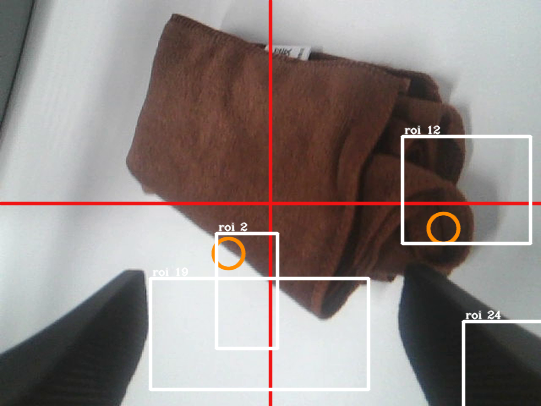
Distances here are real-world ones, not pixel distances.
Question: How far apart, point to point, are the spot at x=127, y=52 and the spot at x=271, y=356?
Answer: around 20 cm

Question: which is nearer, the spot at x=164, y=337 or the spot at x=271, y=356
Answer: the spot at x=271, y=356

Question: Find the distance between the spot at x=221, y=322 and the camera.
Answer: around 29 cm

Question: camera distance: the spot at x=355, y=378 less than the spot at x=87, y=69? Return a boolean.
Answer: true

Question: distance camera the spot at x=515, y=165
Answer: around 20 cm

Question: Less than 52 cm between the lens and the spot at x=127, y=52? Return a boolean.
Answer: true

